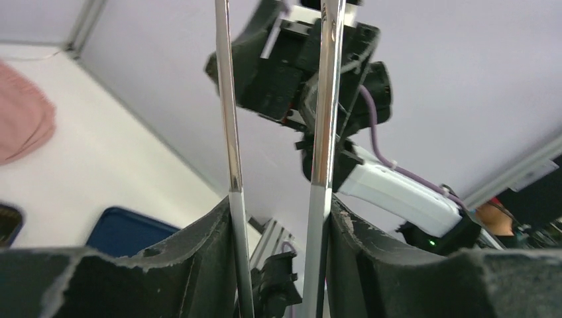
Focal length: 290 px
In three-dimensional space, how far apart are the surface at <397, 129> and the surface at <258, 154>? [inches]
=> 14.3
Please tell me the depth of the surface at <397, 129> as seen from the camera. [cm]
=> 69.6
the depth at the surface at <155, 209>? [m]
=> 0.578
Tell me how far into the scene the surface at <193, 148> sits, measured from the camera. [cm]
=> 81.9
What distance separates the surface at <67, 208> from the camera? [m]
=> 0.458
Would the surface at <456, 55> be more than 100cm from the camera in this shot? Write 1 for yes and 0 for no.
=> 0
